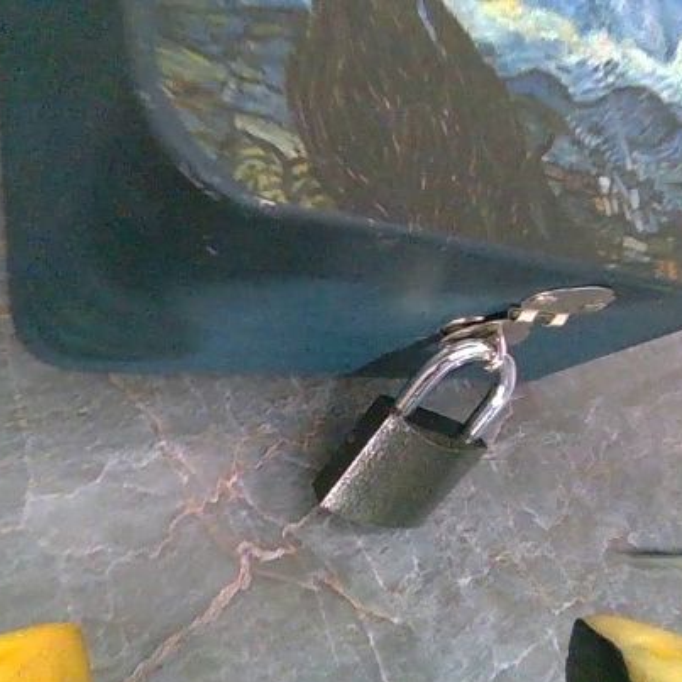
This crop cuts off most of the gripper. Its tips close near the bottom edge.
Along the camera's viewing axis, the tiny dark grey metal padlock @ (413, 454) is 14.4 cm out.
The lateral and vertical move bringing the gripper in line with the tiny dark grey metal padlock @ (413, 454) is 1.9 cm to the right and 0.0 cm up.
